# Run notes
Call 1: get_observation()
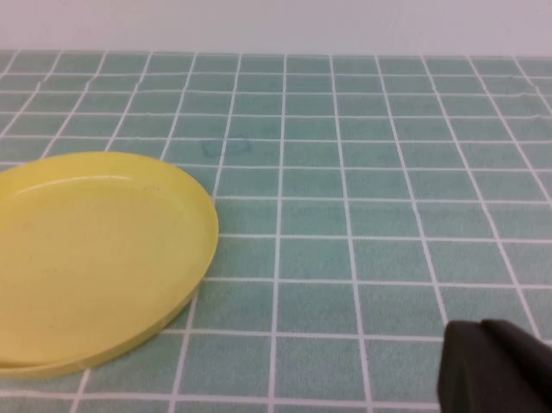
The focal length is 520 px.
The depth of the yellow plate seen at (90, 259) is 34.1 cm.
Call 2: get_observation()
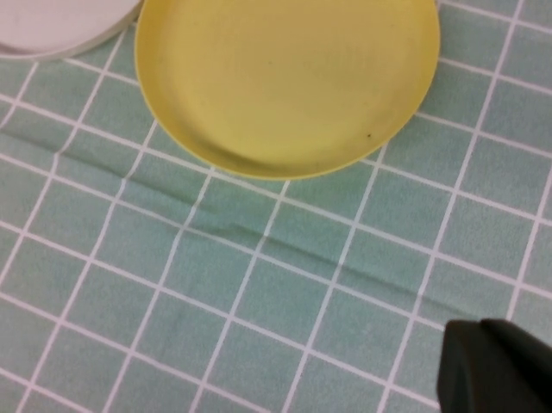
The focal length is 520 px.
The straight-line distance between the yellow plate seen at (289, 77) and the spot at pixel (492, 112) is 13.0 cm.
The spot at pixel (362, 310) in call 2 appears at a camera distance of 31.2 cm.
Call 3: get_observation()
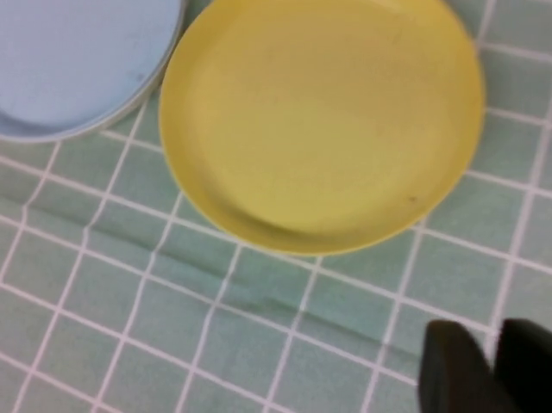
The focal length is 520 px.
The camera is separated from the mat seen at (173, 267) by 32.7 cm.
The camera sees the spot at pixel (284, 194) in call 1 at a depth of 39.4 cm.
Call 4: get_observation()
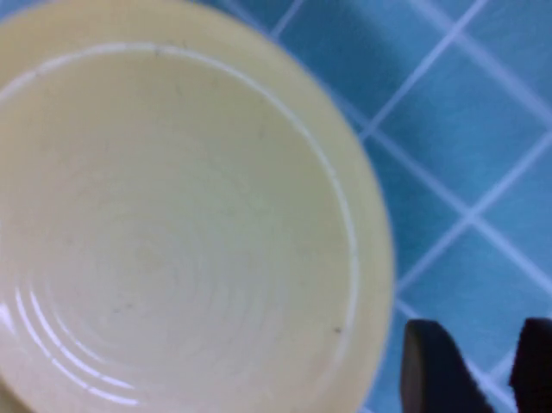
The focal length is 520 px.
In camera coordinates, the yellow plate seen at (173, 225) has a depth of 21.1 cm.
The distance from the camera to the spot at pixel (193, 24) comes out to 18.5 cm.
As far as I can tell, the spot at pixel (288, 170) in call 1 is 41.7 cm from the camera.
